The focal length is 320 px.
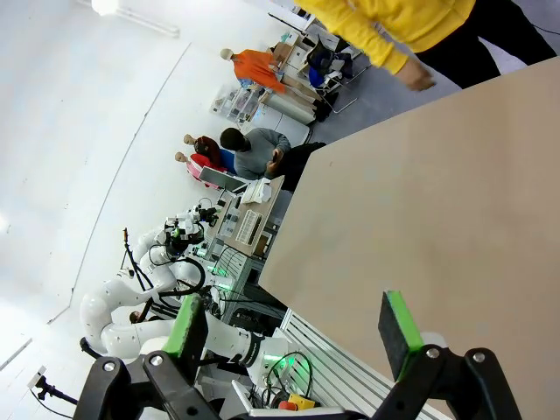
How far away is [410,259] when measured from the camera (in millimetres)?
547

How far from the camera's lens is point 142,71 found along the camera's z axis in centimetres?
383.4

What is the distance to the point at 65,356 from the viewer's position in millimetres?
3018

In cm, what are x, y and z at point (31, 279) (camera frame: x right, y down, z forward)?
(-351.3, 89.8, 340.3)

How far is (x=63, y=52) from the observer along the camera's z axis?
3294 millimetres

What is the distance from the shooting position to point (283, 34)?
4.157 meters

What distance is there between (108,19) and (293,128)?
3.326 meters

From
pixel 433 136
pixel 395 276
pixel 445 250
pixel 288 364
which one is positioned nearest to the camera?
pixel 445 250

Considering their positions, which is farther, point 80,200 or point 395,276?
point 80,200

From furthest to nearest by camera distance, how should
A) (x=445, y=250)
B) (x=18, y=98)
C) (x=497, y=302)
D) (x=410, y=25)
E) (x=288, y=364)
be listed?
1. (x=18, y=98)
2. (x=288, y=364)
3. (x=410, y=25)
4. (x=445, y=250)
5. (x=497, y=302)

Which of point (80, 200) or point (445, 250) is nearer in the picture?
point (445, 250)

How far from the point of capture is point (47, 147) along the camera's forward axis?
3416 millimetres

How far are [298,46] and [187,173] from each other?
235.5 centimetres

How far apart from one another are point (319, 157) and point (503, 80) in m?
0.798

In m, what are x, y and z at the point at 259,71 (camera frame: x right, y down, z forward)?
(-0.292, -1.925, 3.917)

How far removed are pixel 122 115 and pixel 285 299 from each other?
3942mm

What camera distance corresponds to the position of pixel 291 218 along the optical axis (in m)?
1.206

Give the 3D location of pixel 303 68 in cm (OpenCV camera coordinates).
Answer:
(29.9, -201.8, 402.0)

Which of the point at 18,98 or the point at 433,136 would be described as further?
the point at 18,98

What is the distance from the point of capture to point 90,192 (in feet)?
12.201

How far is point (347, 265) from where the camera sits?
2.397 ft

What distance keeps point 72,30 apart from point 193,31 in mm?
1883

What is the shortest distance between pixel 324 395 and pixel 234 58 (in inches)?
162.26
